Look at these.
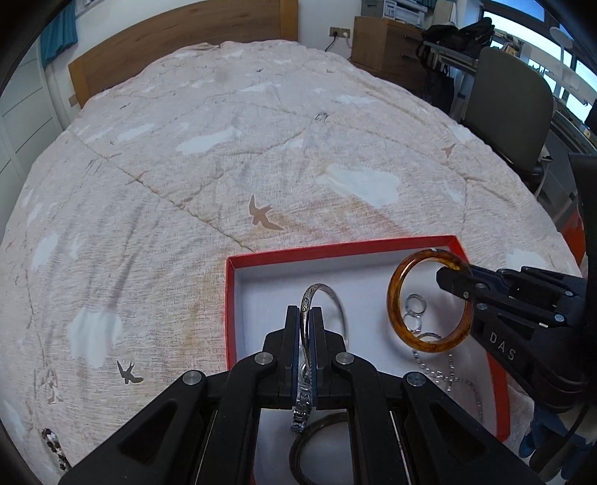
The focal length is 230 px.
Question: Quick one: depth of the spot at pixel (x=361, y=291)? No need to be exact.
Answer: 191 mm

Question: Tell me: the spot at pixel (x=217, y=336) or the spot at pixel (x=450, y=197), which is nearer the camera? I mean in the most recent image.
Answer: the spot at pixel (x=217, y=336)

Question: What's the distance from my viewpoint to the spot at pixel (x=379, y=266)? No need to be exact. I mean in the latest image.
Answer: 200 mm

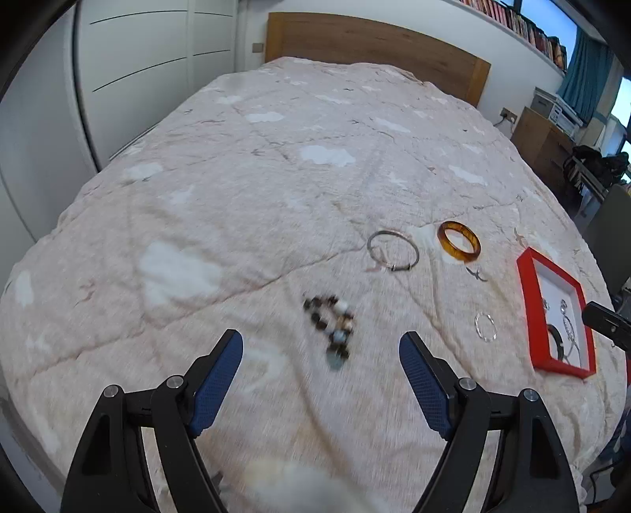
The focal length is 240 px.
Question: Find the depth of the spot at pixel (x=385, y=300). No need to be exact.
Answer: 253 mm

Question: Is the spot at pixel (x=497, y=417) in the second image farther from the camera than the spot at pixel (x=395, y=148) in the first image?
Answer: nope

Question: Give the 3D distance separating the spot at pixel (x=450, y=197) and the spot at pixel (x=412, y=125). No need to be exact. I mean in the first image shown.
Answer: 214 mm

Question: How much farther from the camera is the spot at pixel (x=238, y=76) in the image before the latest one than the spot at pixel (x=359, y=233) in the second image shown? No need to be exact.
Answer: 272 mm

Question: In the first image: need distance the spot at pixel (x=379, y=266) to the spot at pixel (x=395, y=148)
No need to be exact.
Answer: 230 mm

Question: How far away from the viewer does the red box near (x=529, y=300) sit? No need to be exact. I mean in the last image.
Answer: 268 mm

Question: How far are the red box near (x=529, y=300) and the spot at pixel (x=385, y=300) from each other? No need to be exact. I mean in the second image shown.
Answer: 250 mm

